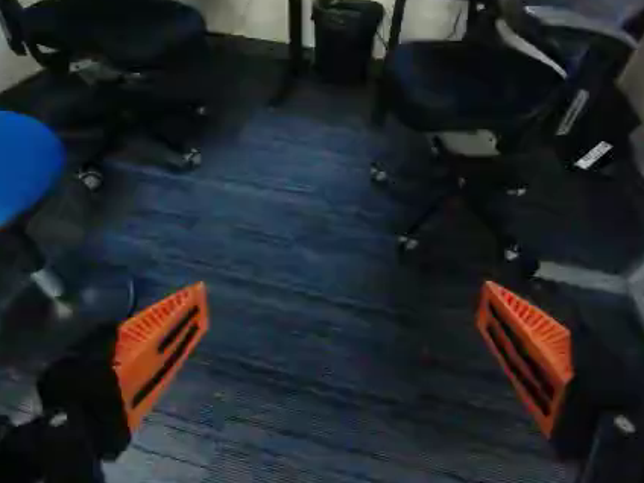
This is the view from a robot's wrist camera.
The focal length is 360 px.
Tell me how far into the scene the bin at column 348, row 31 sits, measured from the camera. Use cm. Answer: Depth: 180.1 centimeters.
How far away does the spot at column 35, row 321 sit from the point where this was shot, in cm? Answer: That's 94.3 centimeters.
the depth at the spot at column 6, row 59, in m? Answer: It's roughly 1.635 meters from the lens.
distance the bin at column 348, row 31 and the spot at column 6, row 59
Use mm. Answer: Estimated: 1633 millimeters.
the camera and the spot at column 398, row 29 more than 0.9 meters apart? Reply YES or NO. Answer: YES.
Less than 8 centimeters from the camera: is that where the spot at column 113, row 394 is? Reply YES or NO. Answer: NO.
